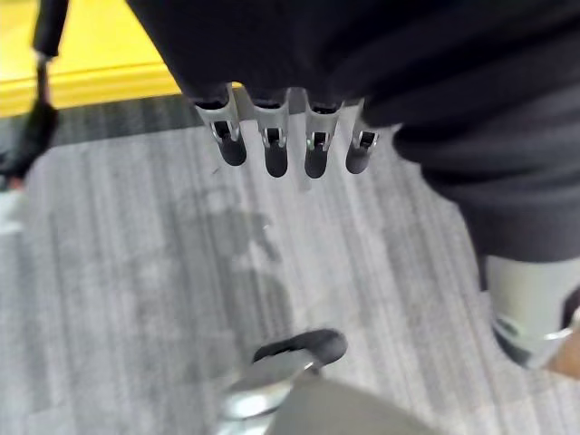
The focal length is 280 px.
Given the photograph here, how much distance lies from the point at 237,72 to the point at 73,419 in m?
0.687

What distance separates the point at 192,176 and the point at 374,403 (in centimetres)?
55.8

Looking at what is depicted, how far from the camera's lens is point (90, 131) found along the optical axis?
60.7cm

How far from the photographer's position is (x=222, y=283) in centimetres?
58.7

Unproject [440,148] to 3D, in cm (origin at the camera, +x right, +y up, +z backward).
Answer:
(3.4, 2.0, -6.6)

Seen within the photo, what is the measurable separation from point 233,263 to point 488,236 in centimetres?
55.7

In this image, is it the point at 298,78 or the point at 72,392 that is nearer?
the point at 298,78

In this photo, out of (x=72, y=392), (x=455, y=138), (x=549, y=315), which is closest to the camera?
(x=455, y=138)

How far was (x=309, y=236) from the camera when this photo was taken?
2.063ft

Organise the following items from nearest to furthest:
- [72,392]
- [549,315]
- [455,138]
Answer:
[455,138] → [549,315] → [72,392]

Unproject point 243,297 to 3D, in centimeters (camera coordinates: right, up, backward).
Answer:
(-10.9, -13.3, -58.7)

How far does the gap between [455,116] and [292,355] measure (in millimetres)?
300

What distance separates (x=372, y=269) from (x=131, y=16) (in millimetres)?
626

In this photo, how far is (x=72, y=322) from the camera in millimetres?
539

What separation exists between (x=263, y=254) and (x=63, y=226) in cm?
39.7

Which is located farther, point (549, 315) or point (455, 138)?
point (549, 315)

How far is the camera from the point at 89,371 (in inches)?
20.78

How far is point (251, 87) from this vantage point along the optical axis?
8.5cm

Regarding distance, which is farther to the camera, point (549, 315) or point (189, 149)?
point (189, 149)

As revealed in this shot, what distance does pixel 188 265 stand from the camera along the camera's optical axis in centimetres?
58.6

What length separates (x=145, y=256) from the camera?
57.9 centimetres

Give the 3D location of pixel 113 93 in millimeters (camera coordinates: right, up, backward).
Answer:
(-287, 219, -450)

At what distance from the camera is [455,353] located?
628 mm
